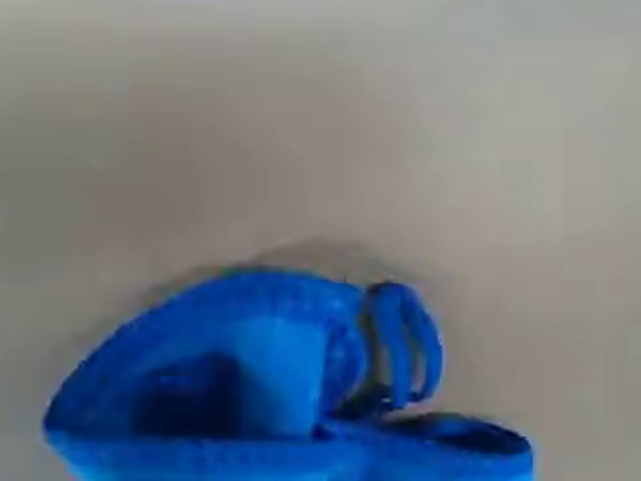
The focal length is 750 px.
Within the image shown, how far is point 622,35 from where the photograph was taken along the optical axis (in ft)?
0.52

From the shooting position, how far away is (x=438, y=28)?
0.513 ft

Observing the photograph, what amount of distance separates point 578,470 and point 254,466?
10.4cm

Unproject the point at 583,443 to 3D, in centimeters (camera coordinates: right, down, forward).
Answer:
(6.7, 5.1, 18.8)

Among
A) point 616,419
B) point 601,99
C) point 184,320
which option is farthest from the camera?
point 616,419

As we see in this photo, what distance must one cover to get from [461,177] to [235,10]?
0.192ft

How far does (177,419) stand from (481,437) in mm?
73

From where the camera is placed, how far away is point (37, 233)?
162 mm

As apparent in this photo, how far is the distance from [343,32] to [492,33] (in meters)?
0.03

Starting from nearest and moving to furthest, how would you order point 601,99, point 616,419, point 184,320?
point 184,320
point 601,99
point 616,419

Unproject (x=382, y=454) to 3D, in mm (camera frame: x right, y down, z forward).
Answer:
(12, 43, 147)

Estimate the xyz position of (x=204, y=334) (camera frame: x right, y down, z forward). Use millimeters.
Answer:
(-22, 18, 141)

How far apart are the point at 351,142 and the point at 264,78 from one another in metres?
0.02

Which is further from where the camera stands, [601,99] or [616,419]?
[616,419]

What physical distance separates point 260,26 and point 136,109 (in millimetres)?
30

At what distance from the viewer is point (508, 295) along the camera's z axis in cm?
17.5

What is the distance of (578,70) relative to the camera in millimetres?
161

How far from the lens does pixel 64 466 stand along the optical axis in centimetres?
17.9

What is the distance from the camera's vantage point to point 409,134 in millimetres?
162

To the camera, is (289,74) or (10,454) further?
(10,454)

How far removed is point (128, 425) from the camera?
0.447 feet

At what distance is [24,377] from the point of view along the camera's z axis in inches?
6.74

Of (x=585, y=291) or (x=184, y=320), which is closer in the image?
(x=184, y=320)
